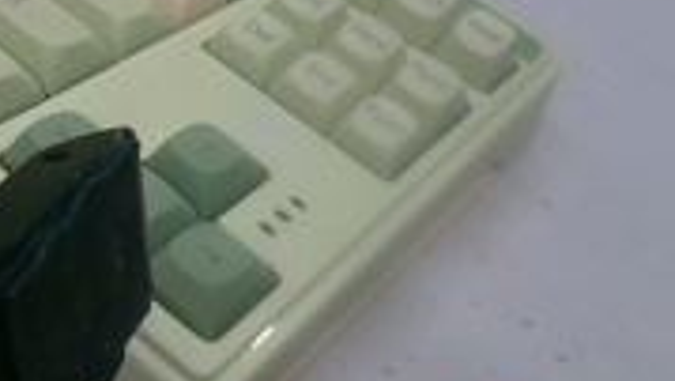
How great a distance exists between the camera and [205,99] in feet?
0.615

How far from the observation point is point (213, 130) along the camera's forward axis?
176mm

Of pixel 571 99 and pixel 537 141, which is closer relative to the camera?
pixel 537 141

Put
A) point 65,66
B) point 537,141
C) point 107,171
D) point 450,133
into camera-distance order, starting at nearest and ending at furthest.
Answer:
point 107,171 < point 65,66 < point 450,133 < point 537,141

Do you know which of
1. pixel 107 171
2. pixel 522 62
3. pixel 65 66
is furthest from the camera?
pixel 522 62

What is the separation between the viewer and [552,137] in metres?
0.260

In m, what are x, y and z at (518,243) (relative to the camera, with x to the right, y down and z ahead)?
(0.050, 0.014, 0.222)

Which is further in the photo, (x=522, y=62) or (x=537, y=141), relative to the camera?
(x=537, y=141)

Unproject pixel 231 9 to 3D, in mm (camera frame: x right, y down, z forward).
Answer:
(-27, -47, 211)

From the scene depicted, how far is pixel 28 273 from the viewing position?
71mm

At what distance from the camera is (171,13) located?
0.201m

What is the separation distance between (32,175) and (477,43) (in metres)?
0.147

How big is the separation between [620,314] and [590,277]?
13 mm

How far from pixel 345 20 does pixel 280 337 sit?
0.306 ft

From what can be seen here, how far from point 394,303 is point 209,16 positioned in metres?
0.085

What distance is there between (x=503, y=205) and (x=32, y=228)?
0.566 ft

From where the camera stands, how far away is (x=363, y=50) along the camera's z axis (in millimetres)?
201

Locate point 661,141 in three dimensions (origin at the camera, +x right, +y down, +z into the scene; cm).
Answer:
(11.3, -1.7, 27.8)

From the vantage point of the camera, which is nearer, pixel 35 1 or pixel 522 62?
pixel 35 1

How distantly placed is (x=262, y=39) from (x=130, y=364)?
3.35 inches

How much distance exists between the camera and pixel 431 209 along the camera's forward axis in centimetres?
19.3

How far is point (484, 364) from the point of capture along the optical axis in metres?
0.191

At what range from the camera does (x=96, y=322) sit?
0.283ft
